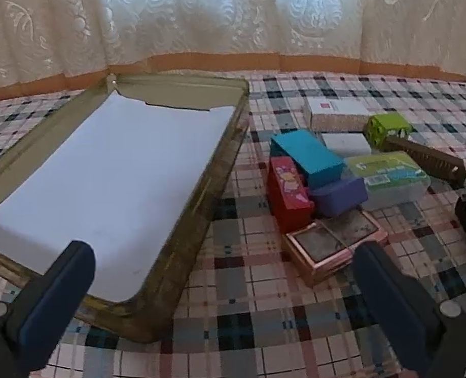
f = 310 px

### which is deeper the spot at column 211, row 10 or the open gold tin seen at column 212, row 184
The spot at column 211, row 10.

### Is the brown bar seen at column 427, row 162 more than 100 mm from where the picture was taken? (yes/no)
Yes.

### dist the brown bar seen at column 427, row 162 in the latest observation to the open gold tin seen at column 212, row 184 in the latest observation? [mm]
226 mm.

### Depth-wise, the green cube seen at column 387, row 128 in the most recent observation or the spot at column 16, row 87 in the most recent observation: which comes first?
The green cube seen at column 387, row 128 in the most recent observation.

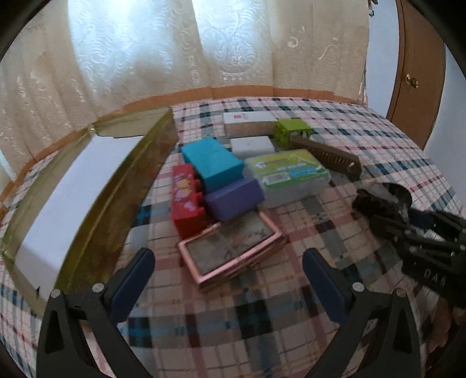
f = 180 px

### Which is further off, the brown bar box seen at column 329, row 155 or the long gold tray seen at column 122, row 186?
The brown bar box.

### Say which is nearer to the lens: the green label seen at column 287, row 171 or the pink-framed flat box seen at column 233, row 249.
The pink-framed flat box.

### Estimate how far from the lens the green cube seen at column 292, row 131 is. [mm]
204 mm.

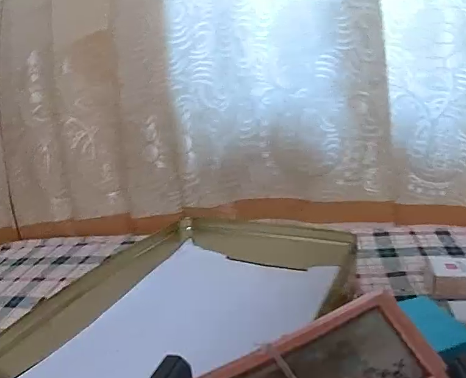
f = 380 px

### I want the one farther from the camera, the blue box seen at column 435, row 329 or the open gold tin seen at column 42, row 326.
The open gold tin.

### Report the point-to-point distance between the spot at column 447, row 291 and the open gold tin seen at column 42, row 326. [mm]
345 mm.

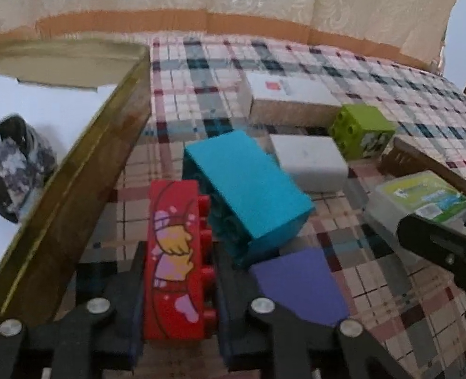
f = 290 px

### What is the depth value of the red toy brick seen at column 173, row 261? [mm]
95 mm.

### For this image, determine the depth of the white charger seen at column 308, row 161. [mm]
173 mm.

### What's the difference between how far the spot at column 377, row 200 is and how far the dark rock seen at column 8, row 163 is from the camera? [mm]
48 mm.

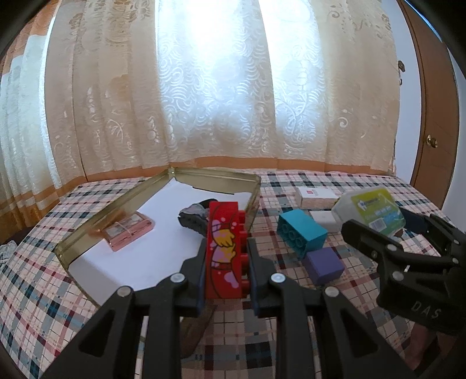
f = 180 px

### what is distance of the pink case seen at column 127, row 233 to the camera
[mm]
215 mm.

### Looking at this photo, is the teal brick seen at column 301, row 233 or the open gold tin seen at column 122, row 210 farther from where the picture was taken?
The open gold tin.

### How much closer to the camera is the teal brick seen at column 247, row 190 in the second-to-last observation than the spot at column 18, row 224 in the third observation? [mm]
427 mm.

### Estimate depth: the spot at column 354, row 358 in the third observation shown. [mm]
93 mm.

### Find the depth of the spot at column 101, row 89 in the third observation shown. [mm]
480 mm.

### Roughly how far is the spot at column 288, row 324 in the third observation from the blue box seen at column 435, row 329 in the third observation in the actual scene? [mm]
113 mm.

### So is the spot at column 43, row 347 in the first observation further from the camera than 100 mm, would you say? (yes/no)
No.

